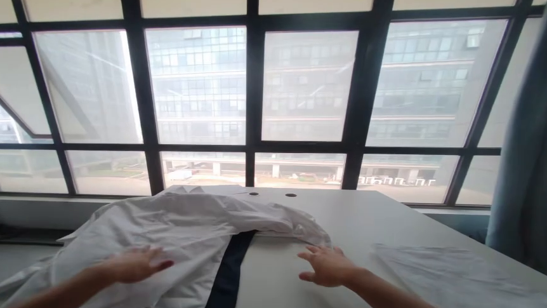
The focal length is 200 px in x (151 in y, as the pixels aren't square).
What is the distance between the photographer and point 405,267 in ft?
1.584

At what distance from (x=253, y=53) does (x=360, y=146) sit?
1197 mm

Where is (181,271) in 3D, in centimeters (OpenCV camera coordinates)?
(-19.6, 33.2, 37.8)

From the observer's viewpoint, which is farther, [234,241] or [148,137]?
[148,137]

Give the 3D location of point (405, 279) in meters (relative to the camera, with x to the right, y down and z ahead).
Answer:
(0.283, 0.362, 0.440)

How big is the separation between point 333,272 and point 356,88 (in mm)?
1649

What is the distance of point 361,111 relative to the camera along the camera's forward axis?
5.422 ft

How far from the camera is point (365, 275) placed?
12.35 inches

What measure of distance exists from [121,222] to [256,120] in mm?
1204

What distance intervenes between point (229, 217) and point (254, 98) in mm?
1212

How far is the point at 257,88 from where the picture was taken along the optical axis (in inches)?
60.01

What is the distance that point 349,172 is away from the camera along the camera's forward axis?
1.716 m

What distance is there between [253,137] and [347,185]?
95.2cm

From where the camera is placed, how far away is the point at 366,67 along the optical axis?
64.01 inches

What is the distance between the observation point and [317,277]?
1.167ft

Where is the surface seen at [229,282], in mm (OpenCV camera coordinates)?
(-93, 366, 388)

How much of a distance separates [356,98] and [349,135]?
0.342 m

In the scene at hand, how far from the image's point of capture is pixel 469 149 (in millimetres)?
1937

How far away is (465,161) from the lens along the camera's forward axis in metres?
2.010
